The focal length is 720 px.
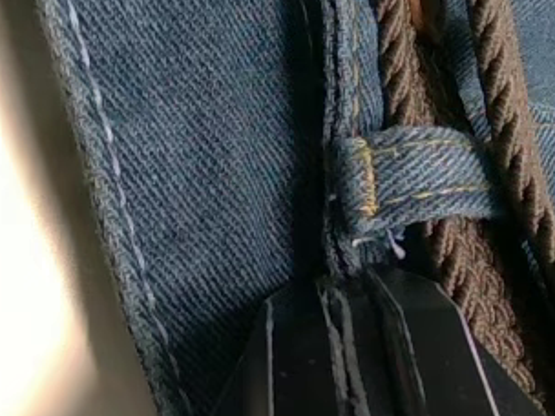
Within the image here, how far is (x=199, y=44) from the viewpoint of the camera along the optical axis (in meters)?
0.10

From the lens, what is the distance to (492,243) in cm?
9.5

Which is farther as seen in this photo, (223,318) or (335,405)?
(223,318)

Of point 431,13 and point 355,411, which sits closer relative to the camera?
point 355,411

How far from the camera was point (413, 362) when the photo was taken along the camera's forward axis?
6.9 centimetres

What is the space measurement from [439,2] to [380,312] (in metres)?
0.05

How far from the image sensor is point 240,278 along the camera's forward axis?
89 millimetres

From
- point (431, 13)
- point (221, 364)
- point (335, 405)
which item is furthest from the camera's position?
point (431, 13)

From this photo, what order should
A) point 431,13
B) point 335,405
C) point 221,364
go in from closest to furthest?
point 335,405 → point 221,364 → point 431,13

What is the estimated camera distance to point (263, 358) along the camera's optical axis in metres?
0.07

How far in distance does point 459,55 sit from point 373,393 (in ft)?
0.19

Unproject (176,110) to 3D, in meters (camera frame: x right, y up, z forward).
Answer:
(-0.013, 0.012, 0.094)

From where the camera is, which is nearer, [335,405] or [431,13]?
[335,405]

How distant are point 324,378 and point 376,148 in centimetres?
3.5

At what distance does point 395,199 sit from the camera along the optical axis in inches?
3.58

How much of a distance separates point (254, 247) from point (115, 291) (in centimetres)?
1.8

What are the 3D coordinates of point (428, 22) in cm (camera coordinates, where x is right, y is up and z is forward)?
(2.2, 2.6, 10.6)

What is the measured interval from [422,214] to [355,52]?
0.94 inches

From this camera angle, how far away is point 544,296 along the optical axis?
9.3 centimetres

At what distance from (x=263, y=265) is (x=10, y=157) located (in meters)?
0.03

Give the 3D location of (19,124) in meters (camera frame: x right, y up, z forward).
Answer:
(-0.032, 0.010, 0.091)

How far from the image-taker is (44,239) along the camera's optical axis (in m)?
0.09

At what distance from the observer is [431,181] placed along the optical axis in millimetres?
92
